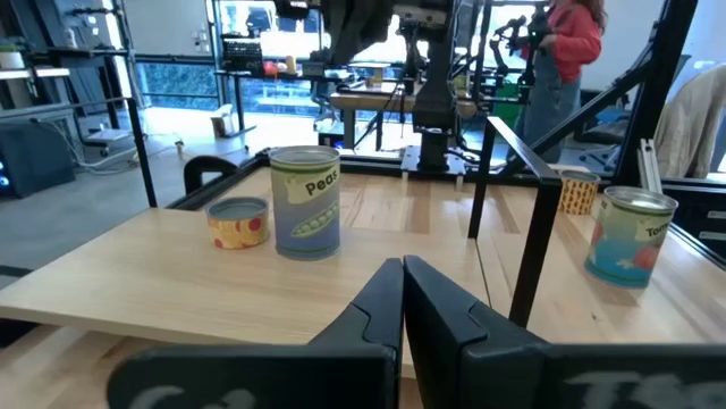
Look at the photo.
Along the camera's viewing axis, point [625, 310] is 37.5 cm out.
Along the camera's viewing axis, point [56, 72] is 315.0 cm out.
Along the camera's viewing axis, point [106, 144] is 342.4 cm out.
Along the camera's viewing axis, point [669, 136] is 180.3 cm out.
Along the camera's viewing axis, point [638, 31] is 326.0 cm out.
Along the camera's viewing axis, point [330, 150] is 37.0 cm out.
